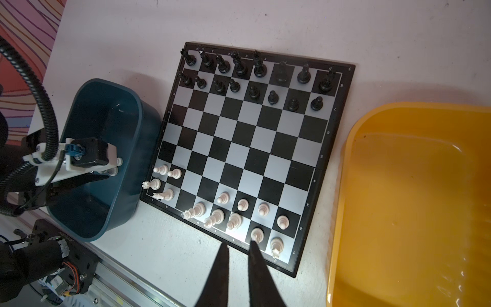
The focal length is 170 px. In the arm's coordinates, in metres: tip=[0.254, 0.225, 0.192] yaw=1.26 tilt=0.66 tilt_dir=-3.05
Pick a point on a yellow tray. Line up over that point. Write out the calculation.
Yellow tray: at (411, 255)
Spot straight below the gripper: (266, 206)
Error right in the image ≈ 0.172 m
Error up in the image ≈ -0.051 m
Image right, in the arm's axes = (cos(yaw), sin(yaw)) = (cos(1.26), sin(1.26)) = (0.306, 0.952)
Image up, in the arm's axes = (-sin(yaw), cos(yaw)) = (-0.952, 0.306)
Move = error right × image right + error up × image up = 0.172 × (0.306, 0.952) + (-0.051) × (-0.952, 0.306) = (0.101, 0.148) m
New position = tip + move = (0.254, 0.225) + (0.101, 0.148) = (0.355, 0.373) m
Distance to move = √(0.101² + 0.148²) = 0.179 m
Lined up before the move (within 0.02 m)? 0.179 ≥ 0.02, so no
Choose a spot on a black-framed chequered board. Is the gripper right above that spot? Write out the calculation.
Black-framed chequered board: at (251, 149)
Spot straight below the gripper: (266, 206)
Error right in the image ≈ -0.021 m
Error up in the image ≈ 0.076 m
Image right, in the arm's axes = (cos(yaw), sin(yaw)) = (cos(1.26), sin(1.26)) = (0.306, 0.952)
Image up, in the arm's axes = (-sin(yaw), cos(yaw)) = (-0.952, 0.306)
Move = error right × image right + error up × image up = -0.021 × (0.306, 0.952) + 0.076 × (-0.952, 0.306) = (-0.079, 0.003) m
New position = tip + move = (0.254, 0.225) + (-0.079, 0.003) = (0.175, 0.228) m
Distance to move = √((-0.079)² + 0.003²) = 0.079 m
Lined up (within 0.02 m)? 0.079 ≥ 0.02, so no
